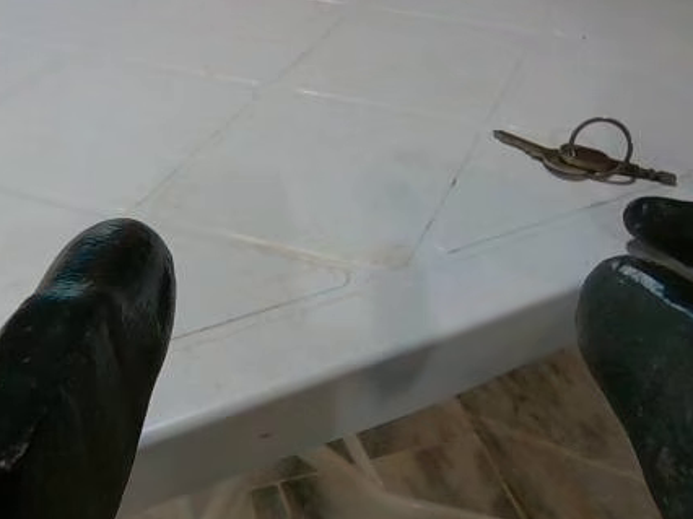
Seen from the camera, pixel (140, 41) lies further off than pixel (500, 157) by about 7.2 cm.
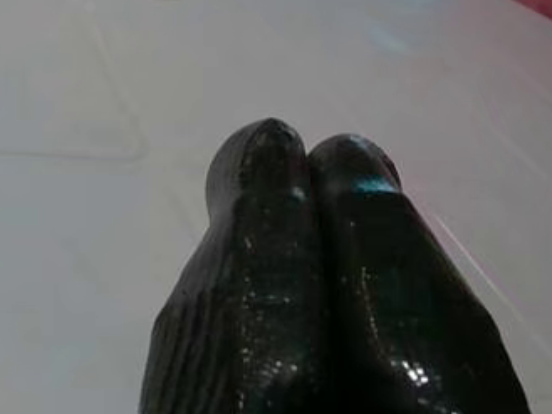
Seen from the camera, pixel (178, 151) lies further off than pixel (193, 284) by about 18.6 cm.
